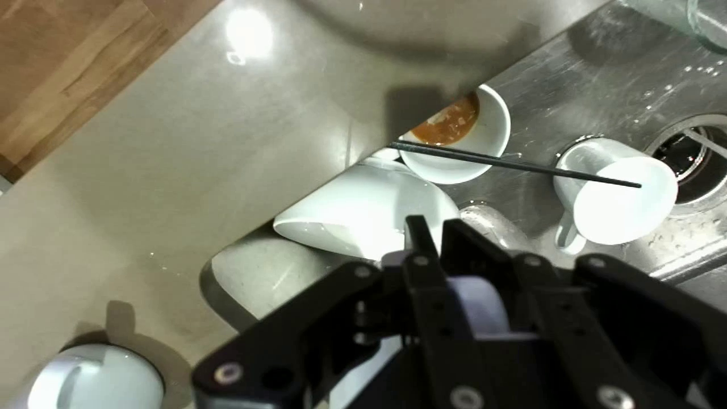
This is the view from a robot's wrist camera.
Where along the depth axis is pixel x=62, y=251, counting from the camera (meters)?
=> 0.242 m
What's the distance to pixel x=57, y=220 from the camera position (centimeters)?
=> 23.1 cm
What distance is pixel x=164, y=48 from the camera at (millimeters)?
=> 1076 mm
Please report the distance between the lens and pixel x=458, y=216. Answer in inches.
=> 13.1 in
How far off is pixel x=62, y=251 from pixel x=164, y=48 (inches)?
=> 39.4 in
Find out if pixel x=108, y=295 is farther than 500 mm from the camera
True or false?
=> false
